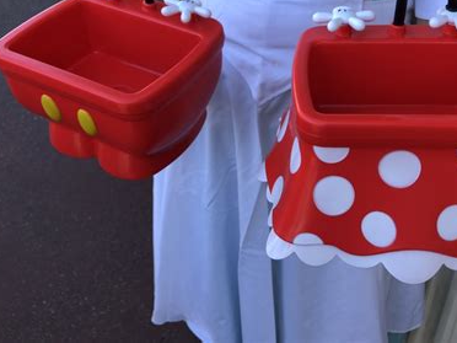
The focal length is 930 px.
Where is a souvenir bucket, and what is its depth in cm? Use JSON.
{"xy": [409, 150], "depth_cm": 77.9}
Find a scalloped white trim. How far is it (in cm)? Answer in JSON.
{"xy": [408, 258], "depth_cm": 82.6}
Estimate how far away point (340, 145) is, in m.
0.769
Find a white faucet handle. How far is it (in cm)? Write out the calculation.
Position in the image: (344, 19)
Opposite edges: (312, 19), (374, 17)
Span in pixels = sqrt((374 - 312)**2 + (19 - 17)**2) = 62 px
Real span ~ 5.6 cm
Distance = focal length * real span / span in pixels = 930 * 5.6 / 62 = 84.0 cm
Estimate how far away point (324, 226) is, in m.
0.809
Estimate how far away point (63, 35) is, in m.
0.962
